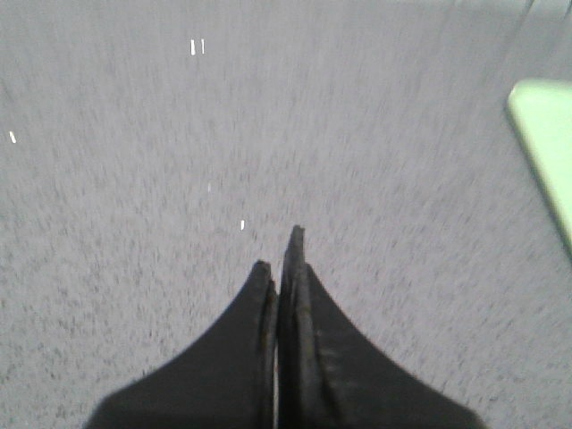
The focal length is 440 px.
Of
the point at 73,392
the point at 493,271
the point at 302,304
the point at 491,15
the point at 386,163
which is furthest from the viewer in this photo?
the point at 491,15

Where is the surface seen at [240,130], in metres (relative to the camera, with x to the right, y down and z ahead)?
(-0.045, -0.063, 0.425)

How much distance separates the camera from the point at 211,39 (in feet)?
1.744

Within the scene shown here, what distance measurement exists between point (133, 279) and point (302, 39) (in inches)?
14.64

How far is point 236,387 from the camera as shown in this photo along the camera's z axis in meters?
0.063

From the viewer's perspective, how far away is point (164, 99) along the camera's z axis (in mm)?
447

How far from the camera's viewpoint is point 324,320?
89mm

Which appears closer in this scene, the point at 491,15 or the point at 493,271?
the point at 493,271

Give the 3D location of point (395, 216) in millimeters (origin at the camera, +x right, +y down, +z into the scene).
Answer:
(91, 18, 365)

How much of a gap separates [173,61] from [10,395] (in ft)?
1.182

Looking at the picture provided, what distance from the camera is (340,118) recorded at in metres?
0.450

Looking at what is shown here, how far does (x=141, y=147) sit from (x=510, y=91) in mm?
393

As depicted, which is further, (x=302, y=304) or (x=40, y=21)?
(x=40, y=21)

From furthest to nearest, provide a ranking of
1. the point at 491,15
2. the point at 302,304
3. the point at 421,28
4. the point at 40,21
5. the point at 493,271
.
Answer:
the point at 491,15
the point at 421,28
the point at 40,21
the point at 493,271
the point at 302,304

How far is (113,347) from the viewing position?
0.275 m

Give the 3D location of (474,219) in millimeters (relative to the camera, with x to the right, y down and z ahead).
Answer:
(157, 21, 370)

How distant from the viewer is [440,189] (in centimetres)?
39.2

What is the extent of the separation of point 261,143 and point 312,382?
35.3cm

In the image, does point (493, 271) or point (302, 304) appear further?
point (493, 271)

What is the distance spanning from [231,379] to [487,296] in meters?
0.302

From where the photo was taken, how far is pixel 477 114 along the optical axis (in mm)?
473

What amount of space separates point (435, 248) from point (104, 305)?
0.246 meters

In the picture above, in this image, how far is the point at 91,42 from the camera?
1.655 ft
